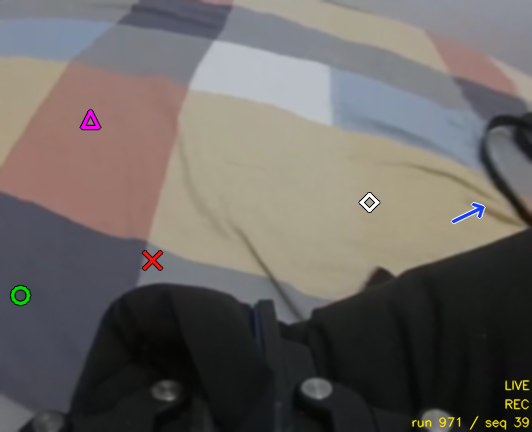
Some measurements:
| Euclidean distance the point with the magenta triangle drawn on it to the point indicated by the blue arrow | 466 millimetres |
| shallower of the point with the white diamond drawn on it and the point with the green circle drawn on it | the point with the green circle drawn on it |
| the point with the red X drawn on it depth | 295 millimetres |
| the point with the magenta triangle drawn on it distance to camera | 393 millimetres |
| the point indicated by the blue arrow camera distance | 416 millimetres |
